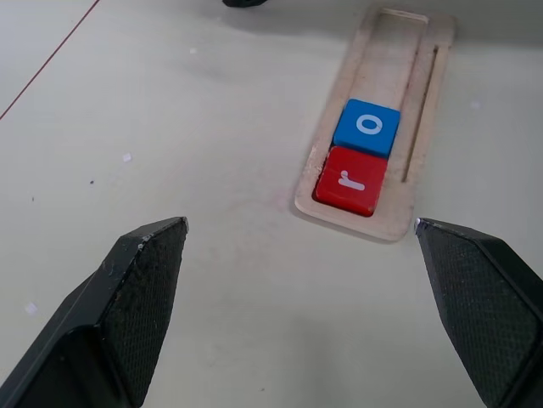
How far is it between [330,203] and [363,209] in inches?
0.65

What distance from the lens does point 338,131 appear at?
18.5cm

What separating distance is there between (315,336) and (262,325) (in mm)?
24

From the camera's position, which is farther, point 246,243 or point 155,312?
point 246,243

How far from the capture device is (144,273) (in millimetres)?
71

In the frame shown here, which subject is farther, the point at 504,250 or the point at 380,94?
the point at 380,94

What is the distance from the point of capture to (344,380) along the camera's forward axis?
13.8 cm

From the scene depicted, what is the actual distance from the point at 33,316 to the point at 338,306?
5.77 inches

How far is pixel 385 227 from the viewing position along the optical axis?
0.546 feet

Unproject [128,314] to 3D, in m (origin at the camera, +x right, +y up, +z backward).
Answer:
(-0.028, -0.021, -0.064)

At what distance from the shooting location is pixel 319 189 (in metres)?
0.171

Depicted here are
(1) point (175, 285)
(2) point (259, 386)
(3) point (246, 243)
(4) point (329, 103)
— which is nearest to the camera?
(1) point (175, 285)

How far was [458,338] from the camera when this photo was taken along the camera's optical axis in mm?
80

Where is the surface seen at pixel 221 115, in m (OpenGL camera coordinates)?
(-0.031, 0.056, -0.208)

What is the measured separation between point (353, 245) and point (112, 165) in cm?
14.4

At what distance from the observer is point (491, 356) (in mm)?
68

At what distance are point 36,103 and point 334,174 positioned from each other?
0.655 feet

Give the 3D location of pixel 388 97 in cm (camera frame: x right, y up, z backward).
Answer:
(7.0, 6.5, -20.0)

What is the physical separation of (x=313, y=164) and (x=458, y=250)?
11.0 centimetres

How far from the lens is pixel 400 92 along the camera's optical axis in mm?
201

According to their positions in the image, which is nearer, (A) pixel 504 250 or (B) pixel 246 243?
(A) pixel 504 250

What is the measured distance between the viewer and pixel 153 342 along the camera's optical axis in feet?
0.248

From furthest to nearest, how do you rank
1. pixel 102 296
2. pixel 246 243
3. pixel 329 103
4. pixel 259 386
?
pixel 329 103, pixel 246 243, pixel 259 386, pixel 102 296
